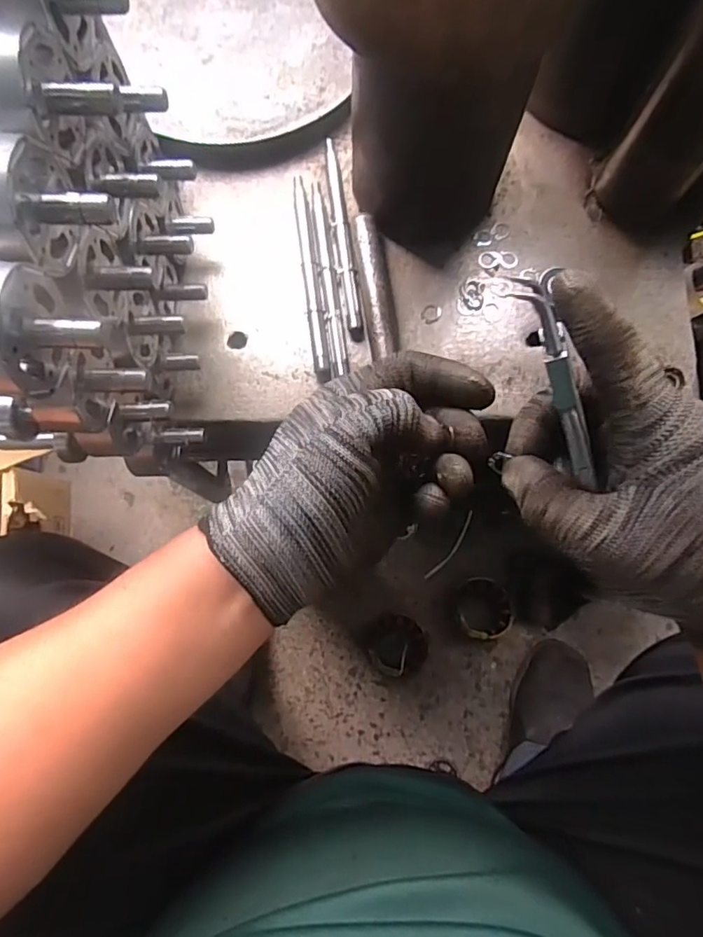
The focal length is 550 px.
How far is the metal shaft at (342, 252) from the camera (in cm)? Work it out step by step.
Opposite edges: (328, 138), (358, 342)
Physical span ≈ 16.3 cm
Span in pixels = sqrt((358 - 328)^2 + (342 - 138)^2) = 206 px
Distance from the camera = focal length * physical span / span in pixels = 550 * 16.3 / 206 = 43.5 cm
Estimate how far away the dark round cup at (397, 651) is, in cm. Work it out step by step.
Opposite edges: (397, 615), (397, 679)
Physical span ≈ 9.2 cm
Span in pixels = 679 - 615 = 64 px
Distance from the camera = focal length * physical span / span in pixels = 550 * 9.2 / 64 = 79.1 cm
